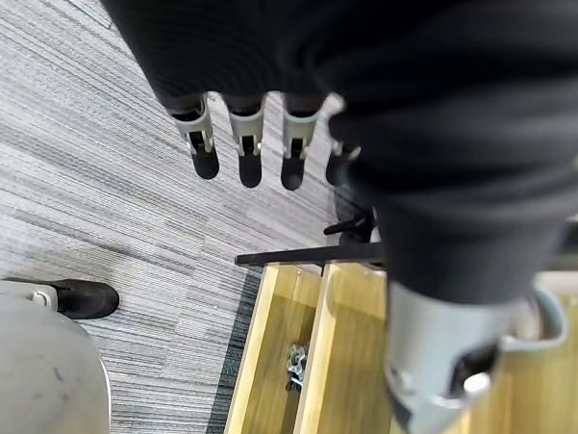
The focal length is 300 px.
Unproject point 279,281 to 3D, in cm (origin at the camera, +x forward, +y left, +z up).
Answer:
(68.1, 2.0, -14.8)

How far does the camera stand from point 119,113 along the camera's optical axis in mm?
629

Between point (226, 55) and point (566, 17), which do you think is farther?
point (226, 55)

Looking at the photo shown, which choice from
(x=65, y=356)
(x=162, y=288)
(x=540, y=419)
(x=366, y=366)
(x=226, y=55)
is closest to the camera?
(x=226, y=55)

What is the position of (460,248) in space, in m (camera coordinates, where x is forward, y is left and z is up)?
(0.053, -0.030, -0.006)

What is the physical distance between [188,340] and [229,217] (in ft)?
0.950

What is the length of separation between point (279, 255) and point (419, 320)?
55.4 centimetres

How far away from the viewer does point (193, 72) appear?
0.265 ft

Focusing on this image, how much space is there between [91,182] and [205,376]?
1.521ft

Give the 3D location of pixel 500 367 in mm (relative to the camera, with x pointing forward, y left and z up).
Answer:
(450, -326, -232)

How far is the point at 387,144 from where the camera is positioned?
0.184ft

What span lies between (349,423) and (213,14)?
23.38 inches

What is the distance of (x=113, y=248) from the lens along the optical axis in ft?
1.935

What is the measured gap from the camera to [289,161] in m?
0.165

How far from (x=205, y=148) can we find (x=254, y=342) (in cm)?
55.7

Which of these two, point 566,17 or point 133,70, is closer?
point 566,17

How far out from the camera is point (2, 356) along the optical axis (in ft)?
0.542

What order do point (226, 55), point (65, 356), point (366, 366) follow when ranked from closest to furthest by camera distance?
point (226, 55)
point (65, 356)
point (366, 366)

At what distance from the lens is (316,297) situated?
0.728 meters

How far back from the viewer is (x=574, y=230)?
10.70 inches

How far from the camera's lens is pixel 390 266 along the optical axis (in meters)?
0.066

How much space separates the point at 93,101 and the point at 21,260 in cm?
31.5

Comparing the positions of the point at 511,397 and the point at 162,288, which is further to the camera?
the point at 162,288
